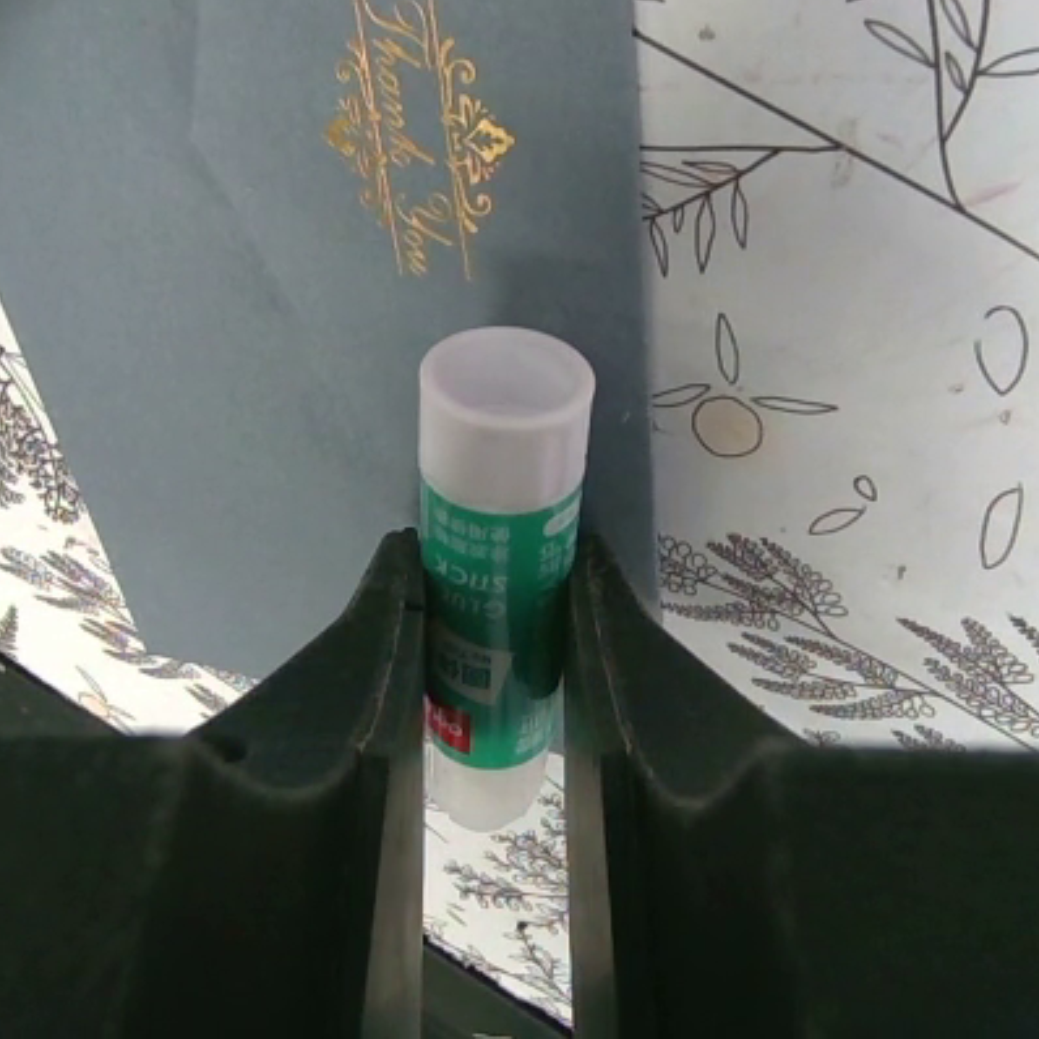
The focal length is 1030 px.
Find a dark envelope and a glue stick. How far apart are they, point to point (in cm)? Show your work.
Dark envelope: at (283, 113), depth ≈ 12.7 cm
Glue stick: at (502, 392), depth ≈ 11.0 cm
Gap in the image plane ≈ 4.5 cm
Depth gap = 12.7 − 11.0 = 1.7 cm
Total distance = √(gap in the image plane² + depth gap²) = √(4.5² + 1.7²) = 4.8 cm
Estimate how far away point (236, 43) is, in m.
0.12
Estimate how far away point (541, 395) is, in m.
0.11
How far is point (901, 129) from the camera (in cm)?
10.3
